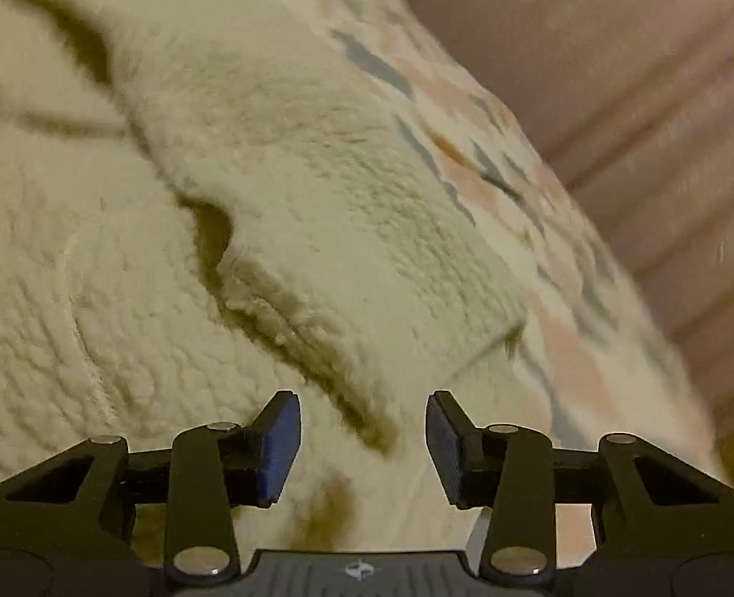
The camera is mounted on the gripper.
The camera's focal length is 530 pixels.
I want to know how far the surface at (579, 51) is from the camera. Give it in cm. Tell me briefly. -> Around 170cm.
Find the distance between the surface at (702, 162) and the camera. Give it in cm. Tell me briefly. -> The camera is 159cm from the surface at (702, 162).
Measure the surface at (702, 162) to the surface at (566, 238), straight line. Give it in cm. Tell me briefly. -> About 110cm apart.
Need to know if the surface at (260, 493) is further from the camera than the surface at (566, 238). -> no
